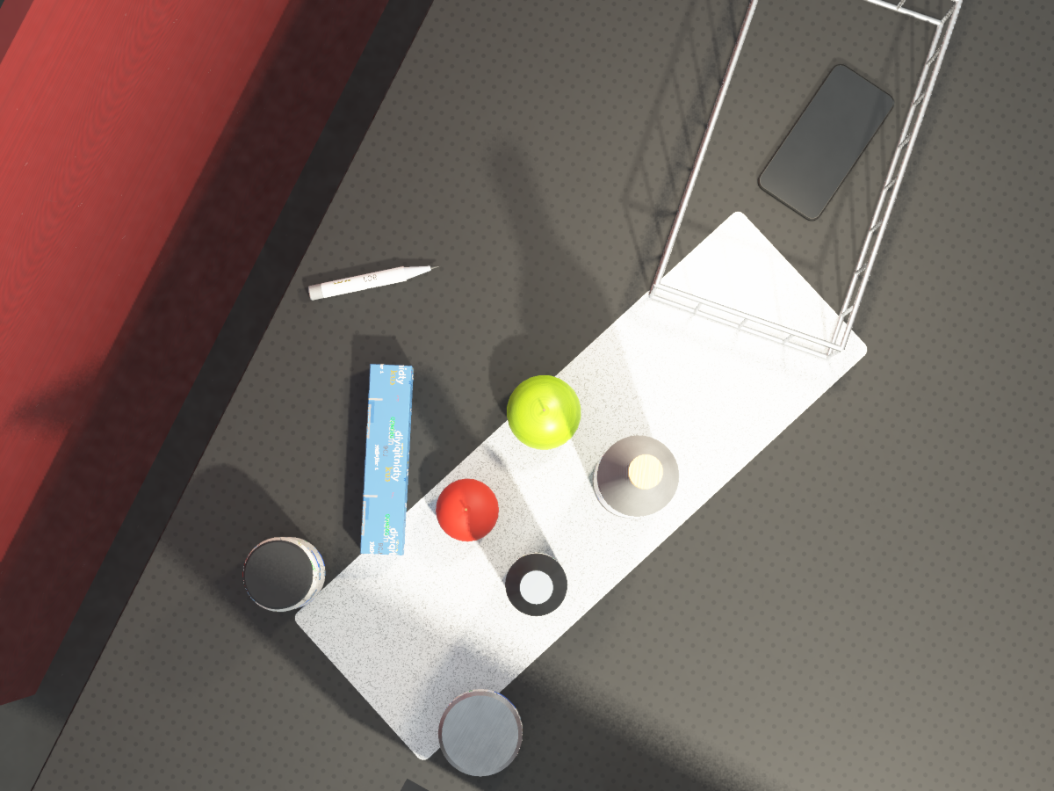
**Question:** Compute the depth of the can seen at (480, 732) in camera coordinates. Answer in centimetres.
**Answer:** 194

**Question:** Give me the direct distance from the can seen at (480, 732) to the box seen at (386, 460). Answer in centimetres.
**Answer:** 29

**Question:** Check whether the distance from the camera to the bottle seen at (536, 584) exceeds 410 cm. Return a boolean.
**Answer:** false

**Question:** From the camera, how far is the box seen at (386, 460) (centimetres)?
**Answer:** 196

